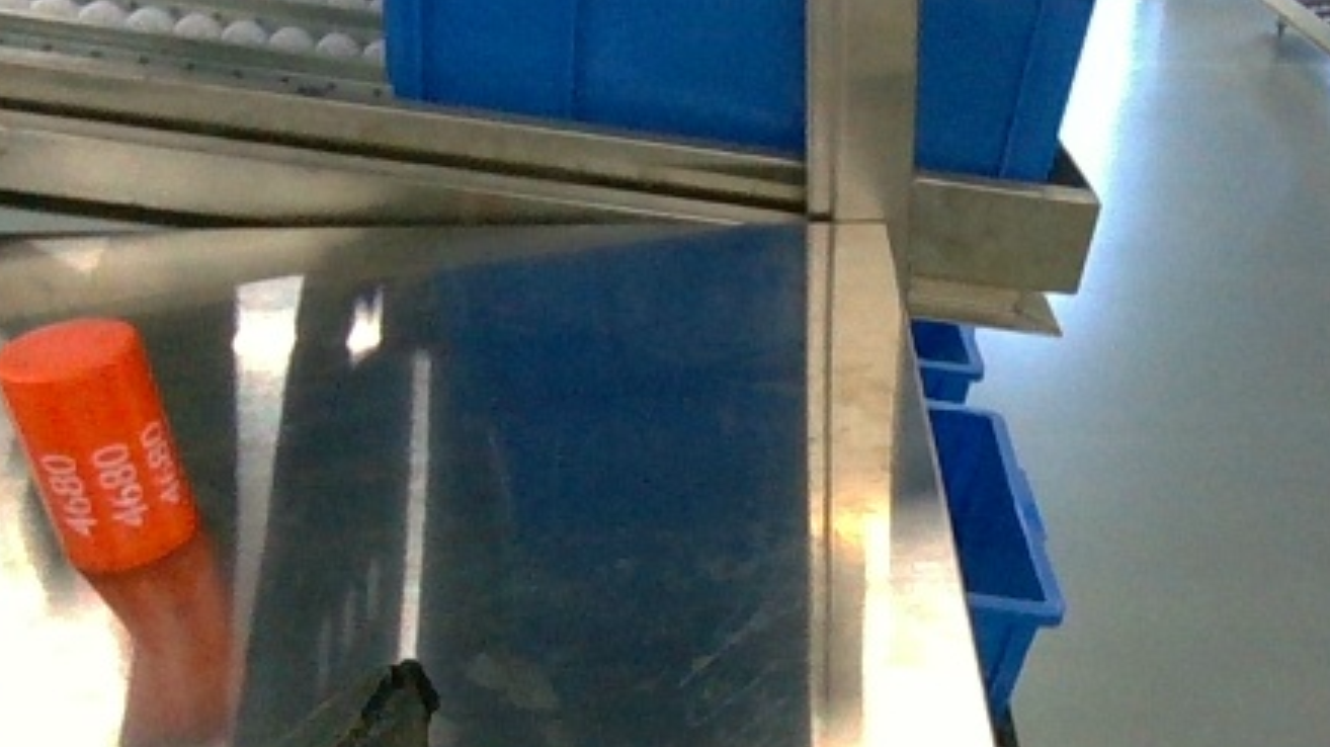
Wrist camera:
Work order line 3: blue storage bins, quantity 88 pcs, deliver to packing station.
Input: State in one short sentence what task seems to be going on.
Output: A robot or hand-held gripper seems to be about to pick up the orange cylinder from the metal table.
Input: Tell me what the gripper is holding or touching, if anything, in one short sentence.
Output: The gripper does not appear to be holding anything.
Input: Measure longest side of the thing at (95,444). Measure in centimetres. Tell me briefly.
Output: Best guess, 9.5 cm.
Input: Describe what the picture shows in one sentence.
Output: An orange cylinder marked 4680 lies on a shiny metal surface, with blue plastic bins nearby and rows of white rollers or balls at the top left.
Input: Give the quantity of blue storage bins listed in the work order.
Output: 88 pcs
